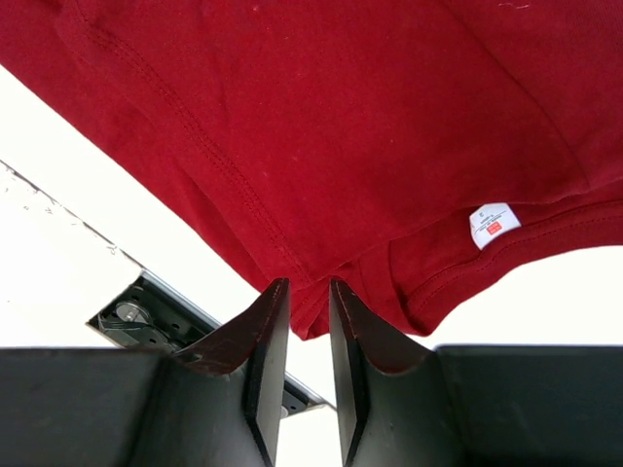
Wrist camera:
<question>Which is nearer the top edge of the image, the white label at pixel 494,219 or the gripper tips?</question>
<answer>the white label at pixel 494,219</answer>
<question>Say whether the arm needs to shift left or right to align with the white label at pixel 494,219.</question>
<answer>right</answer>
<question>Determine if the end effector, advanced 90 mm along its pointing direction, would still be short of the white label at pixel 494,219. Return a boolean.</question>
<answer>false</answer>
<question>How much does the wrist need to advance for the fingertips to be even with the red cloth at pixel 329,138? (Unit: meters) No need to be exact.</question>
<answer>~0.08 m</answer>
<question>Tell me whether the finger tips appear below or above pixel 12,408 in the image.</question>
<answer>above</answer>
